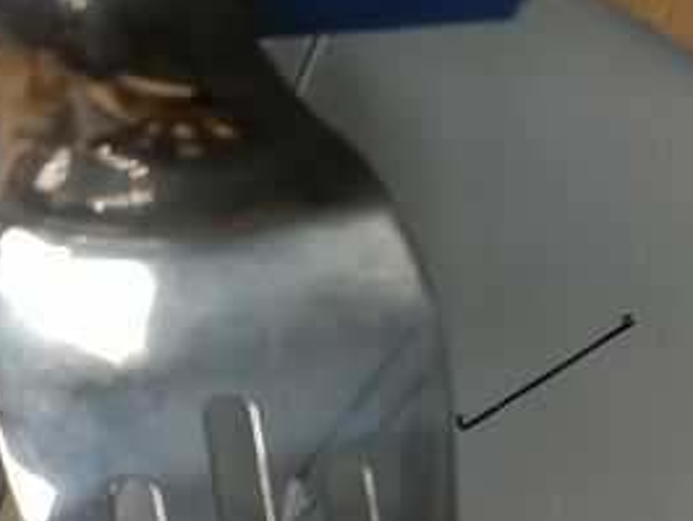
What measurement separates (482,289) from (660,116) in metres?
0.05

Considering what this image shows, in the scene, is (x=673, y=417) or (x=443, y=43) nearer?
(x=443, y=43)

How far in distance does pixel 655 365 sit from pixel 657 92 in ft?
0.19

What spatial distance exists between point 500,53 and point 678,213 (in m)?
0.05

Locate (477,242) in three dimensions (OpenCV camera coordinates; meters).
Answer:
(0.026, -0.004, 0.161)

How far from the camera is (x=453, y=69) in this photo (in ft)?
0.50

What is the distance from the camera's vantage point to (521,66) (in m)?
0.16

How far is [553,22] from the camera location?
0.16 meters

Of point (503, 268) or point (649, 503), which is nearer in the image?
point (503, 268)

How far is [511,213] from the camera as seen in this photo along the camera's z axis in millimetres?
162

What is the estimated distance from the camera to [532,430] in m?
0.17

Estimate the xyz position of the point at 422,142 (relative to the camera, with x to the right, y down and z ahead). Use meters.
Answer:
(0.015, -0.023, 0.154)

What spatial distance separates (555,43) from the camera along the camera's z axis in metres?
0.16

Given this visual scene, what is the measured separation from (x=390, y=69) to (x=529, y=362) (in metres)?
0.07

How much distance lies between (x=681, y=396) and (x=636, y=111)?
0.07 metres

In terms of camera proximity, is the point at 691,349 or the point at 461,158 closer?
the point at 461,158

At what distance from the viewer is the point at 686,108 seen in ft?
0.56

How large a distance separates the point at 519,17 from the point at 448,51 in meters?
0.02

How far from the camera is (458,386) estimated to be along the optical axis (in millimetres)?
165

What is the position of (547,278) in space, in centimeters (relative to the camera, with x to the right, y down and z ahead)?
(4.2, 0.4, 16.7)

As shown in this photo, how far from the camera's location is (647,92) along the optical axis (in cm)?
16.6
